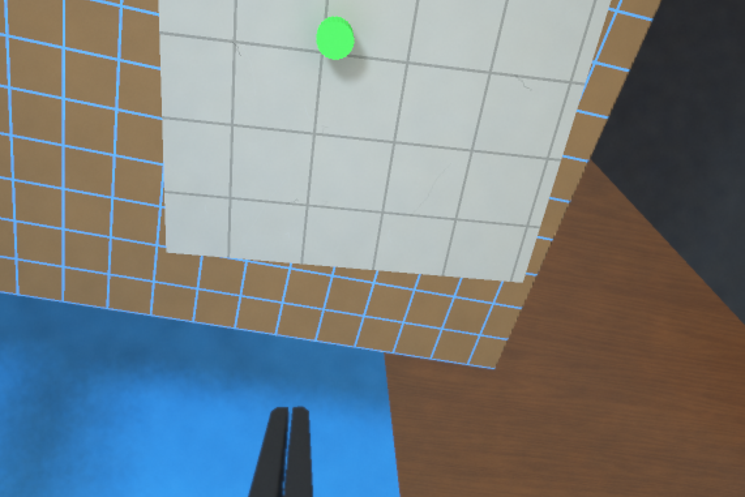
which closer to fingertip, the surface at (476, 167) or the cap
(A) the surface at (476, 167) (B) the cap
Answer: B
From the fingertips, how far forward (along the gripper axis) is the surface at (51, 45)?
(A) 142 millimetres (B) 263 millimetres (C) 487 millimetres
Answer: B
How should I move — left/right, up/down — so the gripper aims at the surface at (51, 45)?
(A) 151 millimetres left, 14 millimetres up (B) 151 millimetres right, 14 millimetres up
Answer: A
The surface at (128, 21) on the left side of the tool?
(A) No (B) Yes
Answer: B
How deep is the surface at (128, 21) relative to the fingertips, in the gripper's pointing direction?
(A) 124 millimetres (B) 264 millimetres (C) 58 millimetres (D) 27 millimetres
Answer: B
